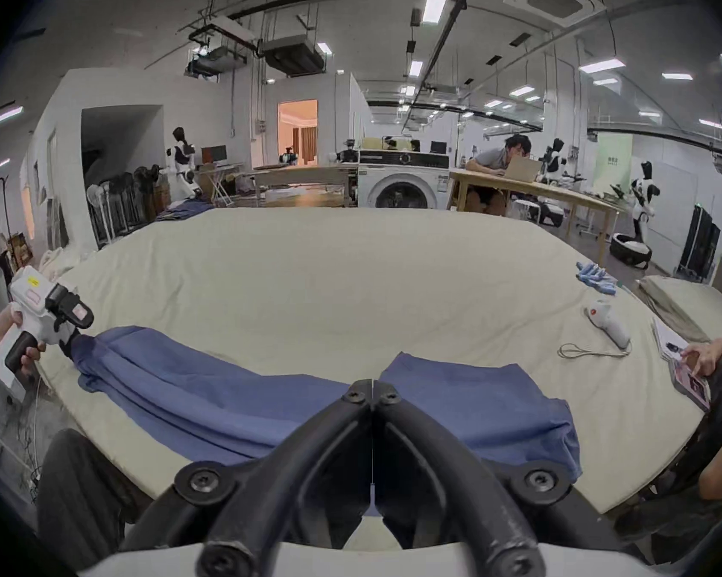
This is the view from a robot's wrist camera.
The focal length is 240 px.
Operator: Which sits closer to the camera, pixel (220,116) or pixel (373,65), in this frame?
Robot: Pixel (220,116)
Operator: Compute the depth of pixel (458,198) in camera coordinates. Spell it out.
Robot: One hundred forty-nine centimetres
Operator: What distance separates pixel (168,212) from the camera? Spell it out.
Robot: Ninety-eight centimetres
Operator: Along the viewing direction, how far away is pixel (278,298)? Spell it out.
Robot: Forty-one centimetres
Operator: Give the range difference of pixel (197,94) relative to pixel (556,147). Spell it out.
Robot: Seventy-three centimetres
